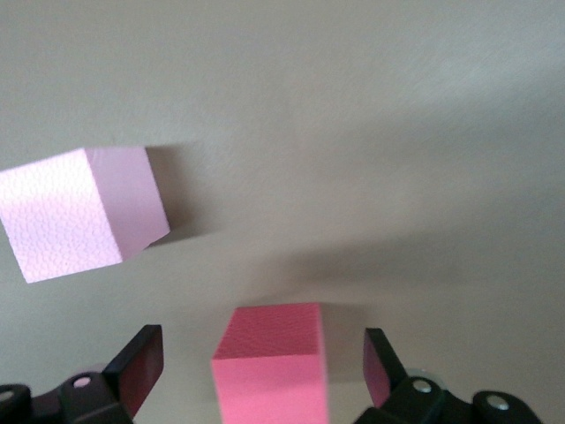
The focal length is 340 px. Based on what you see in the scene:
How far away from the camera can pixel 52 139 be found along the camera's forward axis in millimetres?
227

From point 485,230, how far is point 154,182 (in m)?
0.215

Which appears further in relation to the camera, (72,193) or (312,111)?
(312,111)

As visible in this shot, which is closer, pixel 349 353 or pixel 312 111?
pixel 312 111

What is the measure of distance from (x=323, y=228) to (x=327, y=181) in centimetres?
3.1

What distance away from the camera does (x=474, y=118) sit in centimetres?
20.3

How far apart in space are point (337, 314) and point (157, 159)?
0.522 feet

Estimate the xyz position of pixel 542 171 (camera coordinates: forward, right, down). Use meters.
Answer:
(0.206, 0.156, -0.027)

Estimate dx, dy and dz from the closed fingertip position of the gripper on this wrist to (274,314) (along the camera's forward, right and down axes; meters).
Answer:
(0.059, 0.004, 0.002)

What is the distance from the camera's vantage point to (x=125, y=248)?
0.583 feet

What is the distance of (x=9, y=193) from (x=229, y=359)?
14.0cm

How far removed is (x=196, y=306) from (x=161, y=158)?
4.12 inches

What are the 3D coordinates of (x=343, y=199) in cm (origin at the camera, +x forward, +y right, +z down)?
(21.9, 3.7, -1.1)

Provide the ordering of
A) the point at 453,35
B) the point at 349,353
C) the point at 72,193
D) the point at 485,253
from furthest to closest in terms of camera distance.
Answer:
the point at 349,353 > the point at 485,253 > the point at 453,35 > the point at 72,193

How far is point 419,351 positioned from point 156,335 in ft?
0.581

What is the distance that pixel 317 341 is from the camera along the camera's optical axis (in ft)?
0.614

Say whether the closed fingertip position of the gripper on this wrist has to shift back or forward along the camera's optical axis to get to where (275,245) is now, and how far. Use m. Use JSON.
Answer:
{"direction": "forward", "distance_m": 0.064}

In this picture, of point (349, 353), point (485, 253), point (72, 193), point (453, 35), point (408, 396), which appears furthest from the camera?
point (349, 353)

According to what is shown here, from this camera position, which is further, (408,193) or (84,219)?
(408,193)

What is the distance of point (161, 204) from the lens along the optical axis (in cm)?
22.8

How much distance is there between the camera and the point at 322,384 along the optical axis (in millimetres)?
180

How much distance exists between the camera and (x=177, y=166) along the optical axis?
0.224 meters

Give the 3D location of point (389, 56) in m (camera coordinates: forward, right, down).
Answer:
(0.201, 0.062, -0.094)

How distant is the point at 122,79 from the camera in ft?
0.709

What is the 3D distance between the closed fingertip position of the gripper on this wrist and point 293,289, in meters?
0.072

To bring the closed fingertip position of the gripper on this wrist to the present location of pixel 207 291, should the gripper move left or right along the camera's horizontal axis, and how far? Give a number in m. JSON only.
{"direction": "left", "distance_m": 0.044}

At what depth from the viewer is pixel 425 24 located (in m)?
0.196
